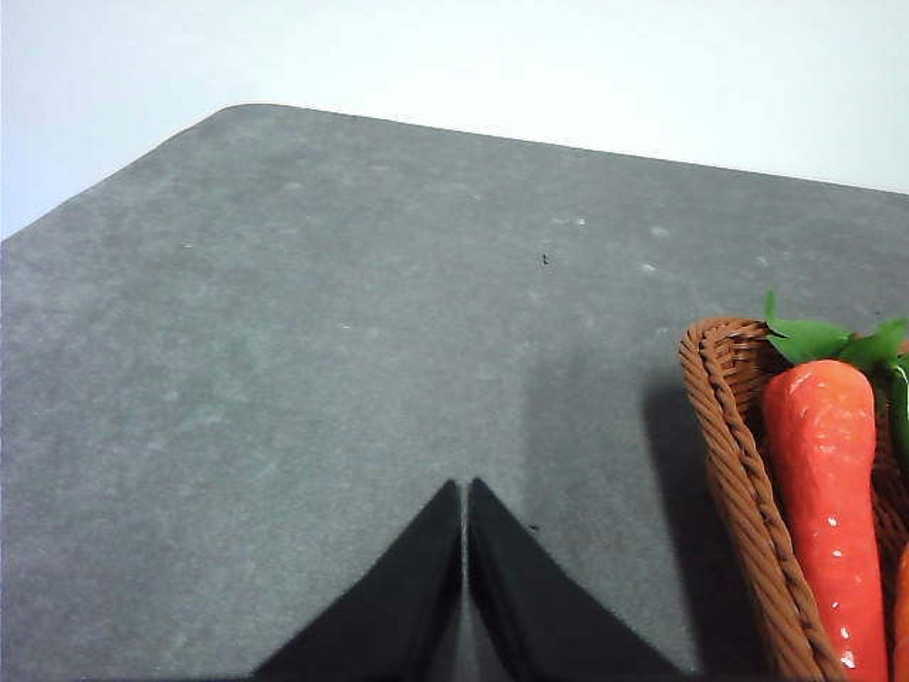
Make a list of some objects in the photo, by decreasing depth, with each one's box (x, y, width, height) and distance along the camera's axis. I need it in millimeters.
brown wicker basket: [679, 317, 230, 364]; 295 mm
red carrot: [761, 294, 145, 388]; 251 mm

